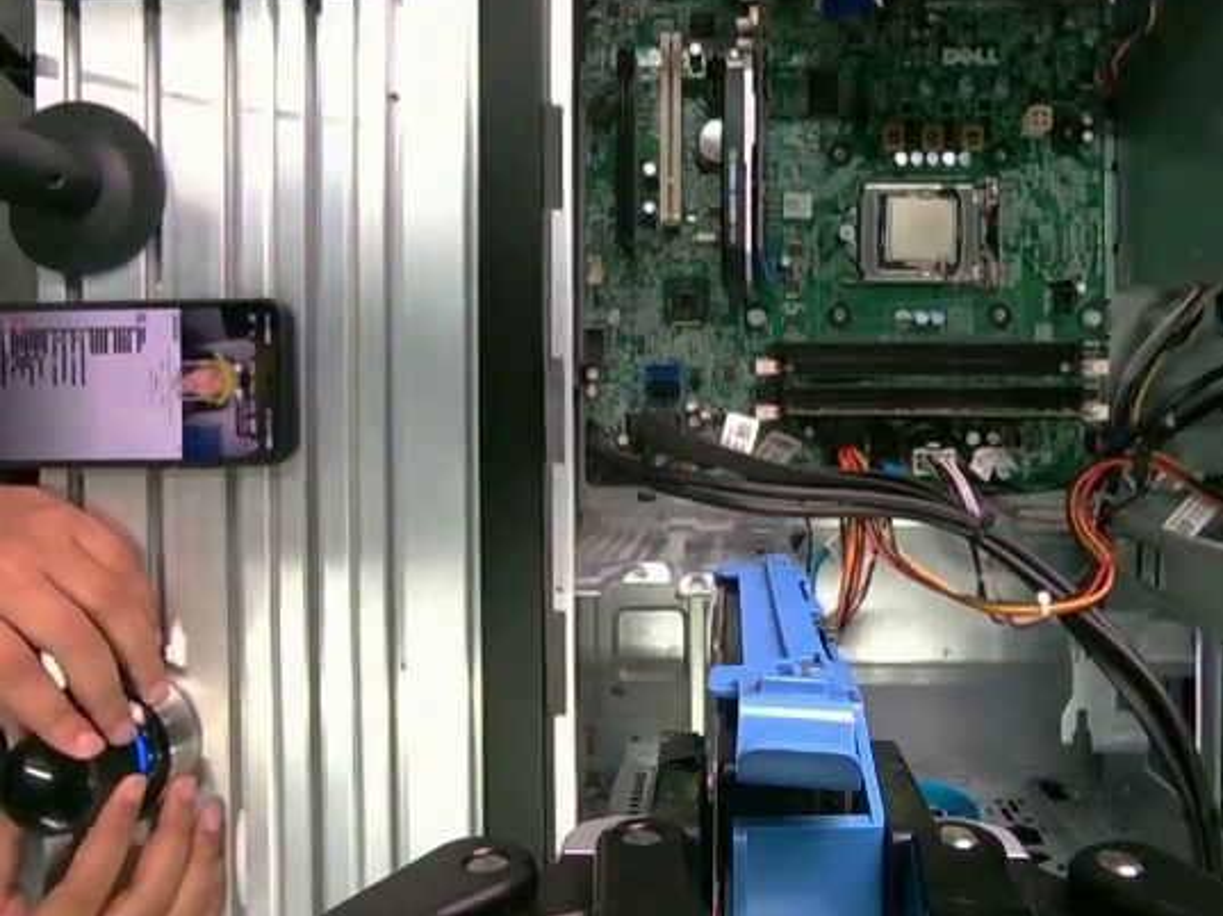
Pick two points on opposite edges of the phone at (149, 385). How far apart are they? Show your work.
Real span: about 7.6 cm
Endpoints: (149, 304), (149, 463)
Span in pixels = 463 - 304 = 159 px
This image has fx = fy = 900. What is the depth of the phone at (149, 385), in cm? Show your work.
Depth = focal length * real span / span in pixels = 900 * 7.6 / 159 = 43.0 cm
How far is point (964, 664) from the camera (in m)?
0.44
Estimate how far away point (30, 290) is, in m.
0.44
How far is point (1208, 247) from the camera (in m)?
0.34
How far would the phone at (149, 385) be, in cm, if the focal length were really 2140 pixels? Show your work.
Depth = focal length * real span / span in pixels = 2140 * 7.6 / 159 = 102.3 cm
